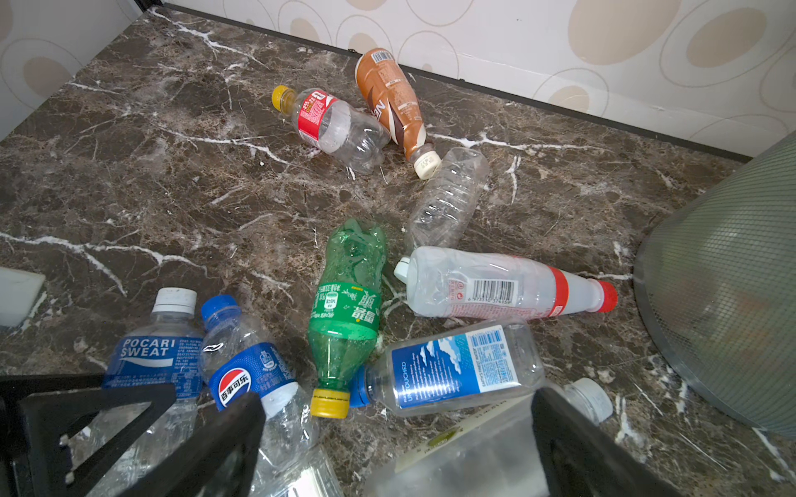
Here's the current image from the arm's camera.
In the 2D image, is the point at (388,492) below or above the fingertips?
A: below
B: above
A: below
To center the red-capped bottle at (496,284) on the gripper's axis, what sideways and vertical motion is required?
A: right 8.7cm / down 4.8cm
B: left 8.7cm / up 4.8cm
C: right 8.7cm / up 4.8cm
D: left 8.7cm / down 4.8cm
A: right 8.7cm / down 4.8cm
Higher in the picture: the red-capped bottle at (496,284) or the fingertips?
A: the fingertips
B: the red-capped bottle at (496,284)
B: the red-capped bottle at (496,284)
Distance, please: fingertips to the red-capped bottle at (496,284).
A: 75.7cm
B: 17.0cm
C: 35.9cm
B: 17.0cm
